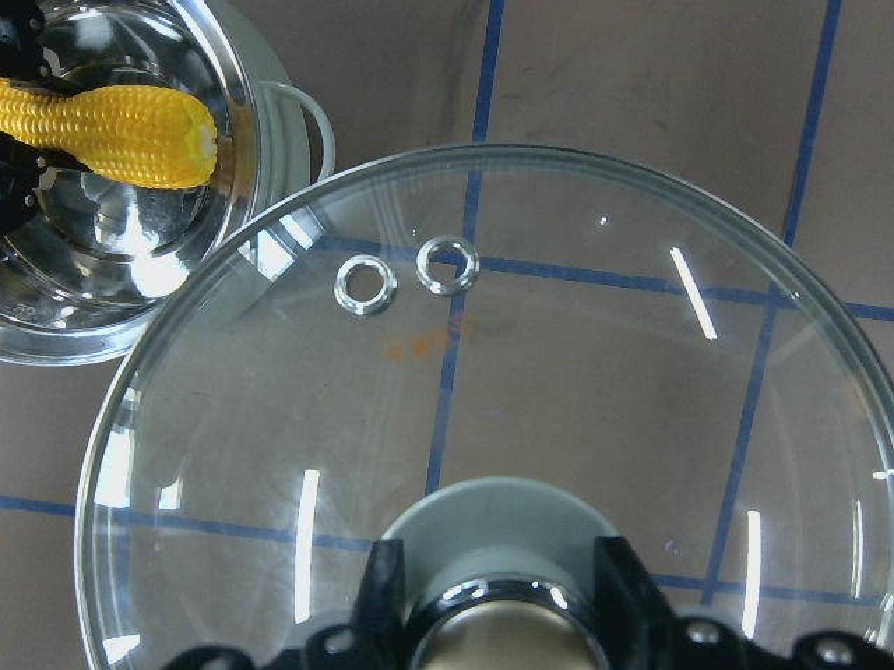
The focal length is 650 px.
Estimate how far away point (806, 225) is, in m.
0.472
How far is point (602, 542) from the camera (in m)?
0.149
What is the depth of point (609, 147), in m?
0.463
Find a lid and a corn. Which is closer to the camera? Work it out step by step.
Lid: pixel (556, 317), depth ≈ 48.1 cm
Corn: pixel (144, 136), depth ≈ 36.8 cm
Comparison: 36.8 < 48.1
Answer: corn
